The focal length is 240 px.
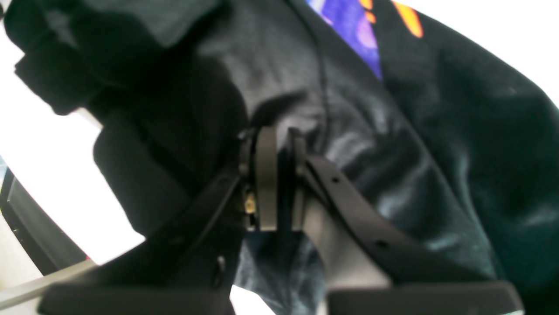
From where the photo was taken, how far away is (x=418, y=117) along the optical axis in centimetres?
12.5

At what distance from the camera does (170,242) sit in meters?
0.056

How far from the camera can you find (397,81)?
0.407ft

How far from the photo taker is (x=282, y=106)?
0.114 meters

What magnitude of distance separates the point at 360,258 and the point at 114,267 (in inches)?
2.11

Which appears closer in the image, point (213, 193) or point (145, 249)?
point (145, 249)

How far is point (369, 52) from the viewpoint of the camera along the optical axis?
12.3 centimetres

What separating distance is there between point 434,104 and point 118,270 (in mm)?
145

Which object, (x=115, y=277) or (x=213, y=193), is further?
(x=213, y=193)

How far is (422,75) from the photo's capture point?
0.123 m

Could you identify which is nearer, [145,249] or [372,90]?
[145,249]

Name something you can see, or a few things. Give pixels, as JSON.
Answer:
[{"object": "cloth", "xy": [393, 131]}]

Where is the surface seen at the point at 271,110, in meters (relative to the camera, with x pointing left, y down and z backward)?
(0.004, -0.023, -0.114)

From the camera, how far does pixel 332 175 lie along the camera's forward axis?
0.084 m

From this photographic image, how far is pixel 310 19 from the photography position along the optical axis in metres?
0.123

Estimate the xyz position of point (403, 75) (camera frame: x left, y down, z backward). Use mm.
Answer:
(-64, -43, -123)

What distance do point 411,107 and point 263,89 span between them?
0.077 meters

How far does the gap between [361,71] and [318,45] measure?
1.02 inches
